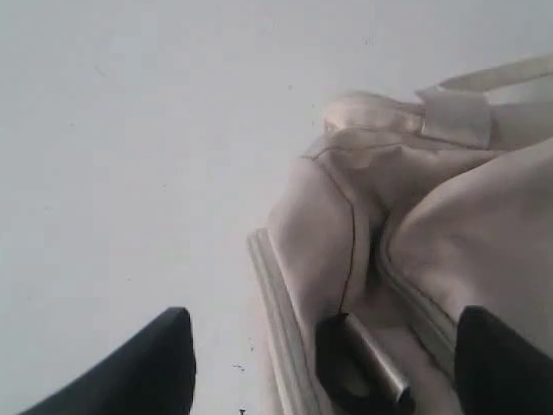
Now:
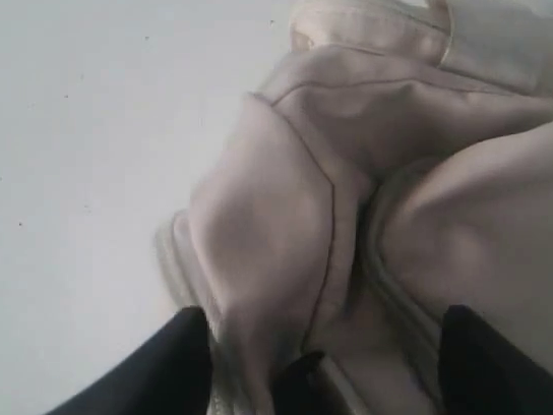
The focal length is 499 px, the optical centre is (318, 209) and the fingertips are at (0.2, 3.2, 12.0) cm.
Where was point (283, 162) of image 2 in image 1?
[321, 191]
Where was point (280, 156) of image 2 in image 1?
[319, 188]
